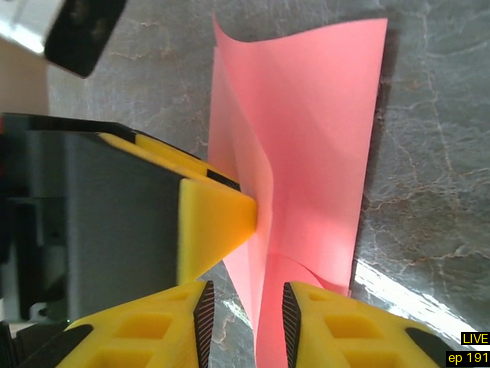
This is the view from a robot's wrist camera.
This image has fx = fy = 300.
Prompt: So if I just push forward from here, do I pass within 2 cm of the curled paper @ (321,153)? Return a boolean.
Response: false

